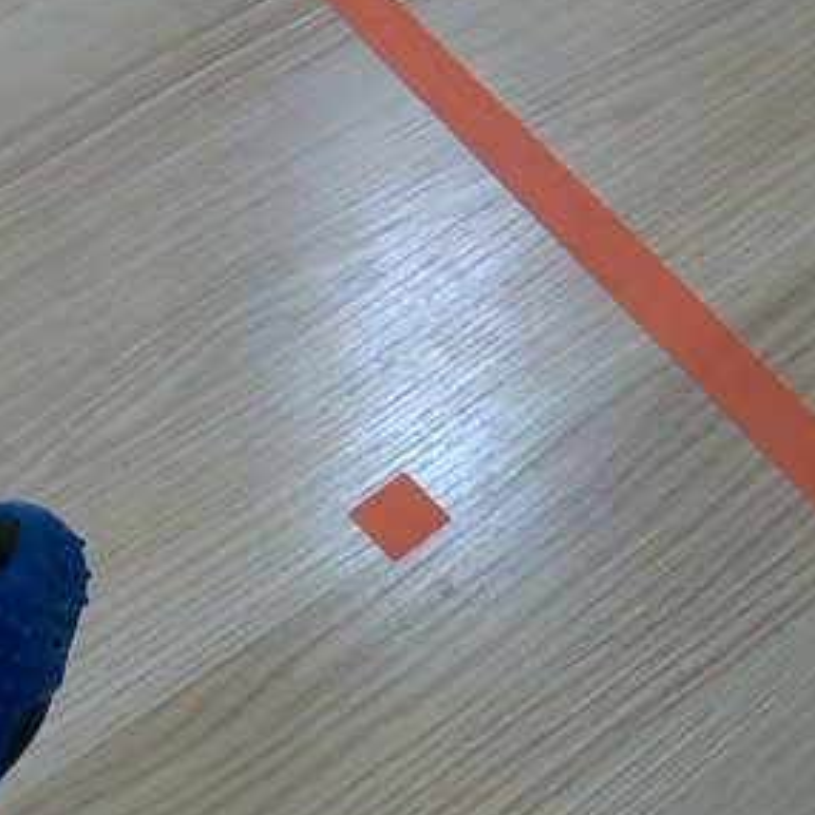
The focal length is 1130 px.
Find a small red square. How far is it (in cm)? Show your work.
Position in the image: (403, 514)
Endpoints: (372, 538), (426, 495)
Span in pixels = sqrt((426 - 372)^2 + (538 - 495)^2) = 69 px
Real span: about 1.9 cm
Distance = focal length * real span / span in pixels = 1130 * 1.9 / 69 = 31.1 cm
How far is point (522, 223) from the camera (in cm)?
34.7
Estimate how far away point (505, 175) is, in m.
0.35
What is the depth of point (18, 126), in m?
0.37
